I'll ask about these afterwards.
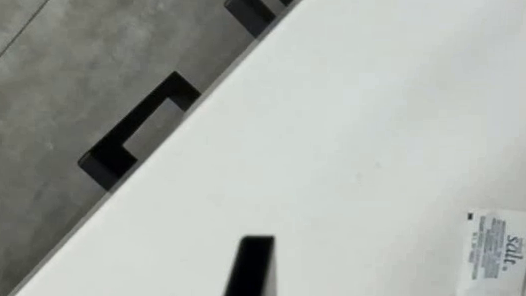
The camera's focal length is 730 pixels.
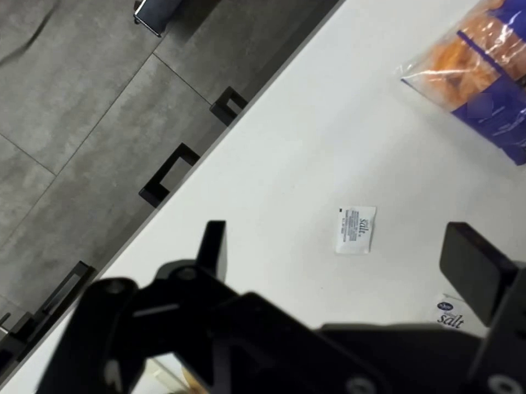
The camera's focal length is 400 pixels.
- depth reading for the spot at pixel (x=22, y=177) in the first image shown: 120.4 centimeters
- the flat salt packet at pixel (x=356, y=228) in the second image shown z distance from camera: 29.2 centimeters
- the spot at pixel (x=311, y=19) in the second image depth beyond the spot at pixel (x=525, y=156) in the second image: 79.2 centimeters
